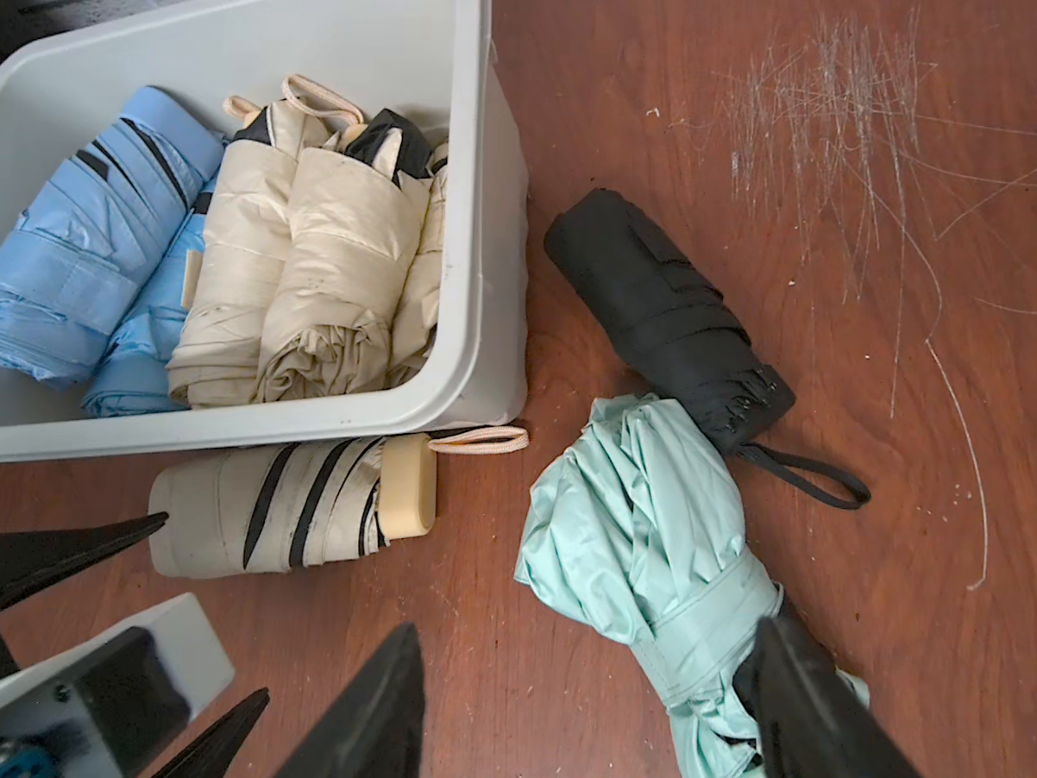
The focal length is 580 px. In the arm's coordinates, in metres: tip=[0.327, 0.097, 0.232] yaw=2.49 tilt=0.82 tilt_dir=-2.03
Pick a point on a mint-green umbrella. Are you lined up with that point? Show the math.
Mint-green umbrella: at (638, 536)
Spot straight below the gripper: (676, 591)
Error right in the picture: about -0.014 m
Error up in the picture: about 0.020 m
Picture right, in the arm's axes = (cos(yaw), sin(yaw)) = (cos(2.49), sin(2.49)) = (-0.795, 0.606)
Picture up, in the arm's axes = (-sin(yaw), cos(yaw)) = (-0.606, -0.795)
Move = error right * picture right + error up * picture up = -0.014 * (-0.795, 0.606) + 0.020 * (-0.606, -0.795) = (-0.001, -0.024) m
New position = tip + move = (0.327, 0.097) + (-0.001, -0.024) = (0.326, 0.073) m
Distance to move = sqrt((-0.001)^2 + (-0.024)^2) = 0.024 m
Lined up (within 0.02 m)? 0.024 >= 0.02, so no
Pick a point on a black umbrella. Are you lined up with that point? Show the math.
Black umbrella: at (656, 303)
Spot straight below the gripper: (676, 591)
Error right in the picture: about -0.006 m
Error up in the picture: about 0.128 m
Picture right, in the arm's axes = (cos(yaw), sin(yaw)) = (cos(2.49), sin(2.49)) = (-0.795, 0.606)
Picture up, in the arm's axes = (-sin(yaw), cos(yaw)) = (-0.606, -0.795)
Move = error right * picture right + error up * picture up = -0.006 * (-0.795, 0.606) + 0.128 * (-0.606, -0.795) = (-0.073, -0.105) m
New position = tip + move = (0.327, 0.097) + (-0.073, -0.105) = (0.254, -0.008) m
Distance to move = sqrt((-0.073)^2 + (-0.105)^2) = 0.128 m
Lined up (within 0.02 m)? 0.128 >= 0.02, so no
